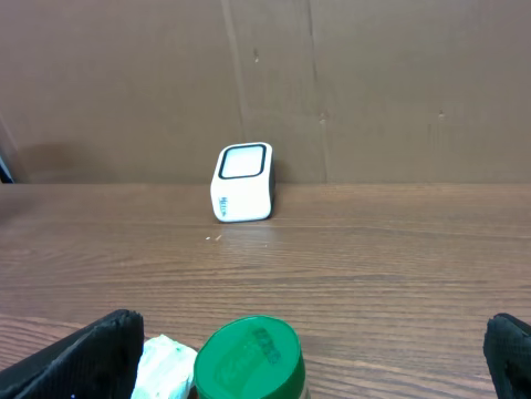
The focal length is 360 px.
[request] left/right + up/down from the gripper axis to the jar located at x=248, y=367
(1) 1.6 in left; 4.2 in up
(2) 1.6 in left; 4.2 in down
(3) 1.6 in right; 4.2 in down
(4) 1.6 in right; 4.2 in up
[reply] 2
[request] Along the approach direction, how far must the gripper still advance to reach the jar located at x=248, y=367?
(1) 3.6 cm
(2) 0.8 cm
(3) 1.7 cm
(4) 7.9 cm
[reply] 4
